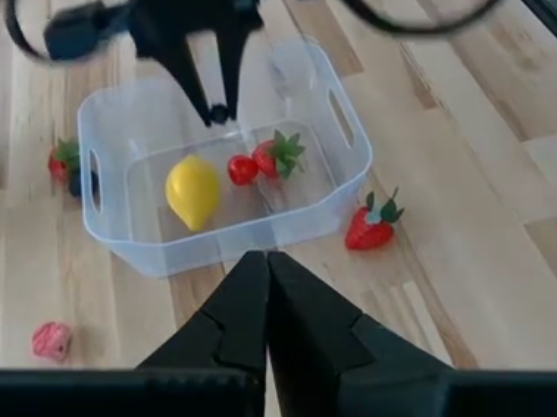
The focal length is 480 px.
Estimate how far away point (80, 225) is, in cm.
39.9
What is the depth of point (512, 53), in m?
0.438
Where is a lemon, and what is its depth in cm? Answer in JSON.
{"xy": [191, 187], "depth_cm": 35.6}
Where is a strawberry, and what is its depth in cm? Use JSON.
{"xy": [371, 232], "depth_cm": 34.4}
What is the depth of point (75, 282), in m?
0.371
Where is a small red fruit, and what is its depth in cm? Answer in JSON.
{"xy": [244, 168], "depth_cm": 39.1}
